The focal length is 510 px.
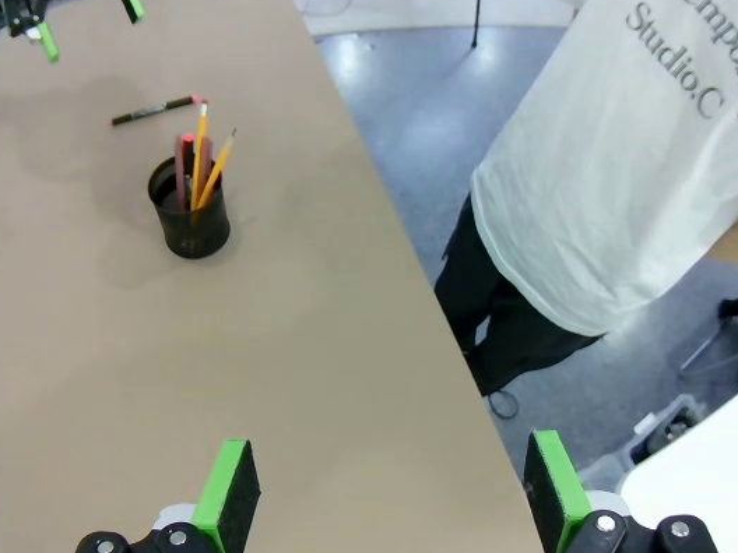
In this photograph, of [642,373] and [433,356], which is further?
[642,373]

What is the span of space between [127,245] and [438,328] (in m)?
0.394

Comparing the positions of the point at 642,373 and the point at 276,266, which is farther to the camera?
the point at 642,373

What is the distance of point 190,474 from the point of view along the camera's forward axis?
473mm

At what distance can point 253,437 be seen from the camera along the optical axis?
0.501 metres

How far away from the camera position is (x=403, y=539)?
471mm

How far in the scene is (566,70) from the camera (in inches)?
21.22

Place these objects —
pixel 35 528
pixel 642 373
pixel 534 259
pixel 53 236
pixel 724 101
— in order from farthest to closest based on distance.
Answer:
pixel 642 373, pixel 534 259, pixel 53 236, pixel 35 528, pixel 724 101

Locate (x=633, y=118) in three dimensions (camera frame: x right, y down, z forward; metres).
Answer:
(0.276, -0.170, 0.466)

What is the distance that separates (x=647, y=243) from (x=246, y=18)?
747 millimetres

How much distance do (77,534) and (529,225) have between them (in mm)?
672

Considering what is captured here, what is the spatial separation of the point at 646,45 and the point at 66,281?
2.307 ft

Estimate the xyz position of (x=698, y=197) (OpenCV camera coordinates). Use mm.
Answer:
(340, -86, 445)

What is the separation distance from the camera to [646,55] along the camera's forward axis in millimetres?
427

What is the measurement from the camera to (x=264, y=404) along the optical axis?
52.0cm

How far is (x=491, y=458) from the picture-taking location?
524 millimetres

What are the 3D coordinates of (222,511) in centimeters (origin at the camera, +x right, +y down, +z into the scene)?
(-3.3, 5.1, 10.0)

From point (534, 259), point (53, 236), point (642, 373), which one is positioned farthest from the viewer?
point (642, 373)

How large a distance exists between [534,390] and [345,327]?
1.181 m

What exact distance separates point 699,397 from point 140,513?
193.8 cm

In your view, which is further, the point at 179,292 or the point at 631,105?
the point at 179,292

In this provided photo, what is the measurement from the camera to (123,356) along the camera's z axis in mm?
519

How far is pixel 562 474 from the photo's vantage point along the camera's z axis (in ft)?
0.348
